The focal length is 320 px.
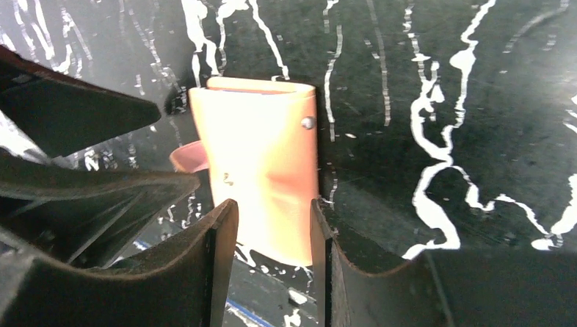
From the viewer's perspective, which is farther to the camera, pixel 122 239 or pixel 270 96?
pixel 122 239

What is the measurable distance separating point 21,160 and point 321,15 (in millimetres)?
135

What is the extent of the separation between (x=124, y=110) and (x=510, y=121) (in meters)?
0.216

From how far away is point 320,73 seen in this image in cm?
15.1

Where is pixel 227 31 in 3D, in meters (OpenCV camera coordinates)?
(-0.032, -0.070, 0.171)

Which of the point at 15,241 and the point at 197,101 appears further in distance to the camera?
the point at 197,101

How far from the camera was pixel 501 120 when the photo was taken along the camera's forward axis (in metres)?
0.118

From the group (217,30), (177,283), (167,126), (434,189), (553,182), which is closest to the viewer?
(177,283)

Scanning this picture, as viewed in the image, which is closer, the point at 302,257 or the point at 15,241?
the point at 15,241

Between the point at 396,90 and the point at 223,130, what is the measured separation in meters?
0.090

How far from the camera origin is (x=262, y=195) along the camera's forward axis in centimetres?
17.8

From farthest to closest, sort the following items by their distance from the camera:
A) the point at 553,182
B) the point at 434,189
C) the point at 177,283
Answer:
1. the point at 434,189
2. the point at 553,182
3. the point at 177,283

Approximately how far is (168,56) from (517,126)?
0.193 meters

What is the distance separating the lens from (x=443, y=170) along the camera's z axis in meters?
0.138

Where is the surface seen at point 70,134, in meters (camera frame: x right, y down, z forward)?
(-0.141, -0.019, 0.203)

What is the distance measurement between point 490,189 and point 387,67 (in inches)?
2.60

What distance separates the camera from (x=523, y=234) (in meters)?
0.130

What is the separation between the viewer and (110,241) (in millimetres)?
174

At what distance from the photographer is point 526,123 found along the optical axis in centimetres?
11.4

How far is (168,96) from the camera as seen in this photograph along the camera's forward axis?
0.733 feet

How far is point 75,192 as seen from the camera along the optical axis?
13.3 centimetres

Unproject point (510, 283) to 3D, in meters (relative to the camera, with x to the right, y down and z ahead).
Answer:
(0.022, 0.012, 0.031)

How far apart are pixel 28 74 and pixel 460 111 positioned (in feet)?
0.700
